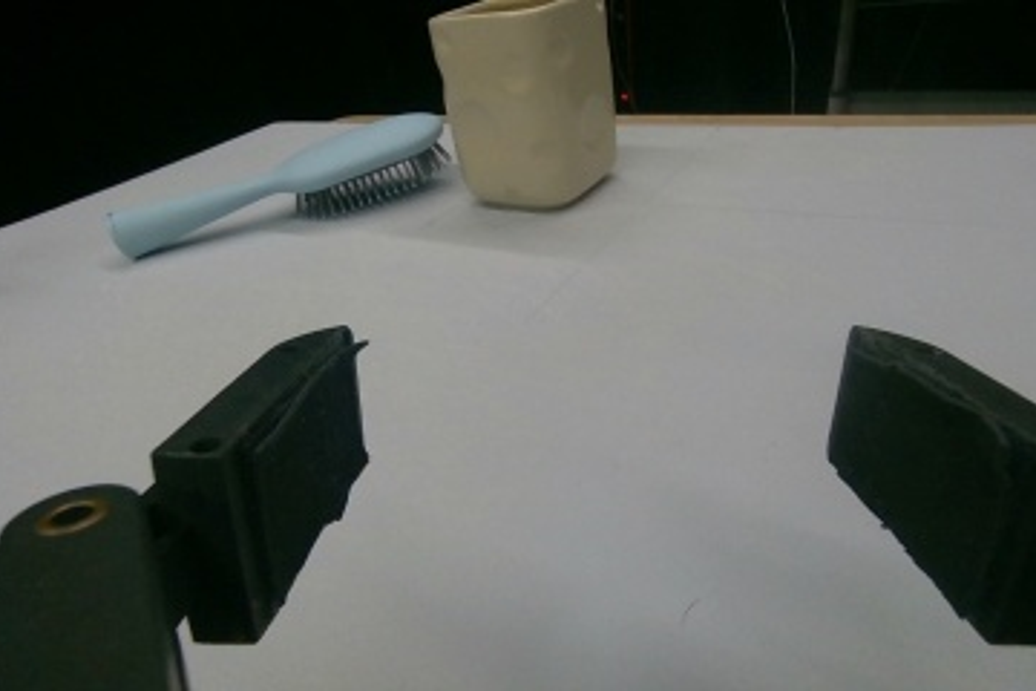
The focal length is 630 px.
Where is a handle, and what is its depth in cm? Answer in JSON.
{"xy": [145, 226], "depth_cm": 38.9}
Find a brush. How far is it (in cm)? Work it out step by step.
Pixel: (375, 162)
Edge pixels: (119, 248), (436, 142)
Size in pixels = sqrt((436 - 119)**2 + (248 - 142)**2) = 334 px
True size ~ 21.1 cm
Depth = focal length * true size / size in pixels = 630 * 21.1 / 334 = 39.8 cm
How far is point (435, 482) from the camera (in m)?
0.198
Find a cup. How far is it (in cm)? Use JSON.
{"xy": [519, 50], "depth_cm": 31.5}
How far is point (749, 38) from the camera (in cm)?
153.0
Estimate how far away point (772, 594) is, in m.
0.150
